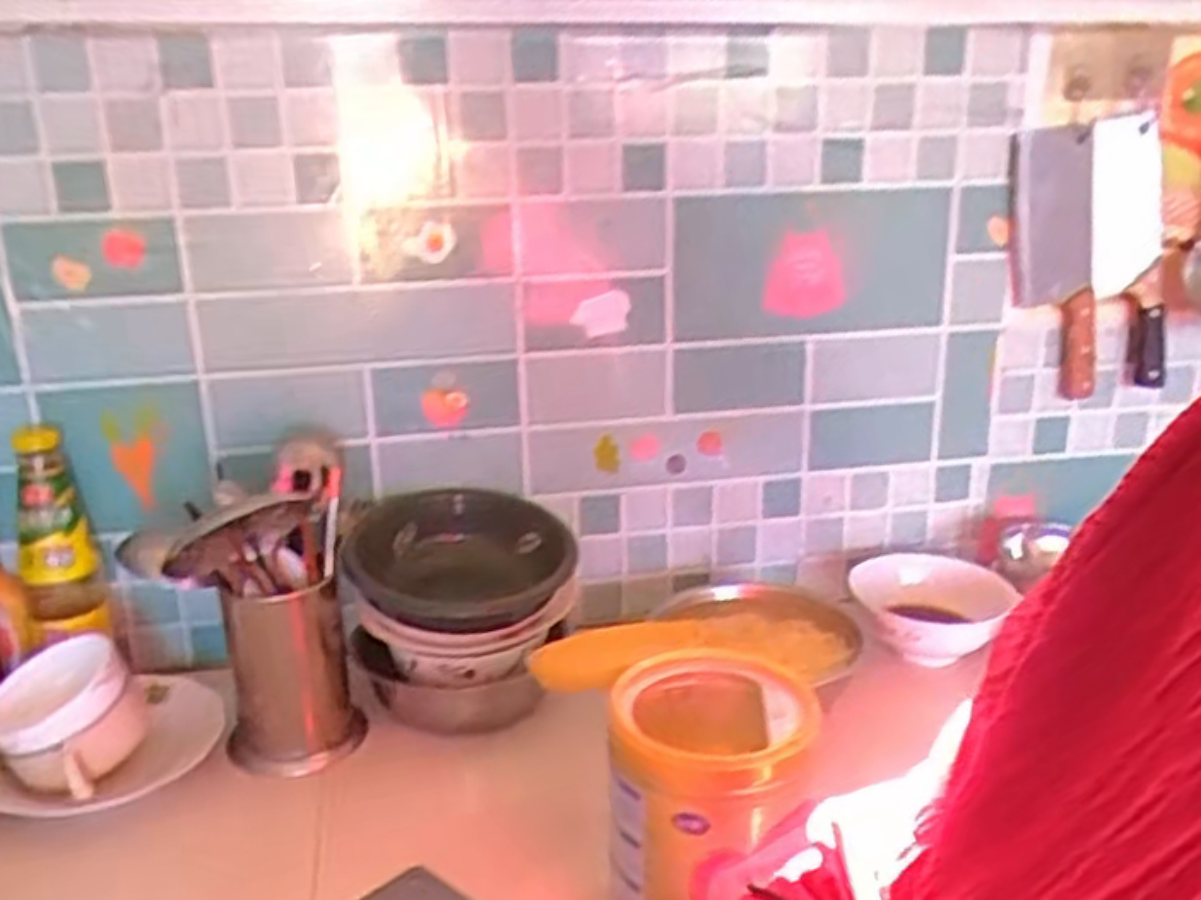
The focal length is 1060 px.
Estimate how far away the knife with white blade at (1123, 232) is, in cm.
100.0
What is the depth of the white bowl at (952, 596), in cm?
100.9
